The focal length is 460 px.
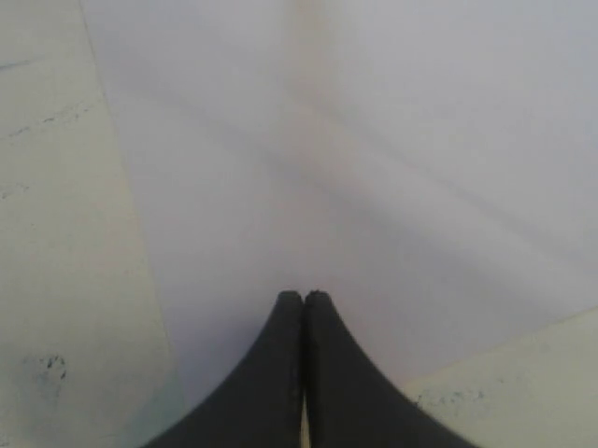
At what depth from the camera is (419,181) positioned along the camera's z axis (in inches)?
5.80

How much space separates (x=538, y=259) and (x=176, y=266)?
110 millimetres

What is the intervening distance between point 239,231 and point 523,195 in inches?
3.66

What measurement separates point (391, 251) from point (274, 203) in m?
0.038

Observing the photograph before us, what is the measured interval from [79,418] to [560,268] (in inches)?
5.61

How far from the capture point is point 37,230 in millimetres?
125

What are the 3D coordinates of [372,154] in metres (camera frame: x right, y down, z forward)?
(0.024, -0.016, 0.148)

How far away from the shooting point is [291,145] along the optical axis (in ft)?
0.474

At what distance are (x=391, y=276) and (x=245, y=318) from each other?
0.044 meters

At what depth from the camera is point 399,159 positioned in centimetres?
14.9

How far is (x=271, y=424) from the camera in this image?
6.4 centimetres

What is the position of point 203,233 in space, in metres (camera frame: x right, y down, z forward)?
(-0.027, 0.009, 0.132)

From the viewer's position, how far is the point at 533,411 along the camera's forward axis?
5.07 inches

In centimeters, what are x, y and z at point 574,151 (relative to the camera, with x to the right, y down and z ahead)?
(9.5, -1.8, 16.0)

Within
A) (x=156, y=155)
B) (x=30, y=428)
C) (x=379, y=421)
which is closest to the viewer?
(x=379, y=421)

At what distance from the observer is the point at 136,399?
4.59 inches

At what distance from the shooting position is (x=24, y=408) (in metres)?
0.112

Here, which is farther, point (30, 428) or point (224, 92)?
point (224, 92)

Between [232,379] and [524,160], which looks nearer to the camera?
[232,379]

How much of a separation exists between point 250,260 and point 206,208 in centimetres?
2.0

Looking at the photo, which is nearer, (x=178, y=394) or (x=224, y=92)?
(x=178, y=394)

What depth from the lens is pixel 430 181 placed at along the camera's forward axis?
0.485 ft

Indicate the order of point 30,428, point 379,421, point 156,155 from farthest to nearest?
point 156,155 > point 30,428 > point 379,421
